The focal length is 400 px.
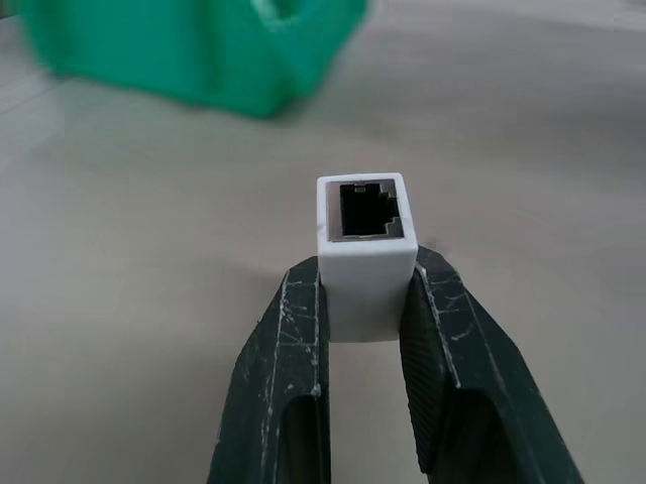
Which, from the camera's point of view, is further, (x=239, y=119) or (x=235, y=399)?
(x=239, y=119)

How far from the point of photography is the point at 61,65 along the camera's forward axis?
216 mm

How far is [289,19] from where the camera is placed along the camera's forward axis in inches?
6.64

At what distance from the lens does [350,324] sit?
8.4 cm

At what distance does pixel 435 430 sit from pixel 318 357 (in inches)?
0.86

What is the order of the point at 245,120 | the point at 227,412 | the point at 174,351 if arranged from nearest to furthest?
the point at 227,412
the point at 174,351
the point at 245,120

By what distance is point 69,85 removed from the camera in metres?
0.217

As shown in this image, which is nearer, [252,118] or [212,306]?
[212,306]

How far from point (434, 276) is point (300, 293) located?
0.084ft

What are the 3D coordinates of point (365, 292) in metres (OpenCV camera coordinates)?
(0.008, 0.010, 0.079)

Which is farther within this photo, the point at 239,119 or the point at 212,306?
the point at 239,119

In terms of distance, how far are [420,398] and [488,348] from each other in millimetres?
16

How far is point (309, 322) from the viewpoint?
0.222 feet

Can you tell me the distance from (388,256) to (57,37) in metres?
0.226

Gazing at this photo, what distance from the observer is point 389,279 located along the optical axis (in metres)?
0.077

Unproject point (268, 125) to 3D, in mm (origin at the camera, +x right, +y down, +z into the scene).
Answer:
(-27, -58, 197)

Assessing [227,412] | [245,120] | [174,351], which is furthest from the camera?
[245,120]

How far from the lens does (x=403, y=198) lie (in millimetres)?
80

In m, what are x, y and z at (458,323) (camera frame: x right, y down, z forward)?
(0.022, 0.013, 0.065)

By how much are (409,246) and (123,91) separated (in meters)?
0.207

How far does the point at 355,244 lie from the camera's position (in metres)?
0.073

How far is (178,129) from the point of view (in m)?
0.190
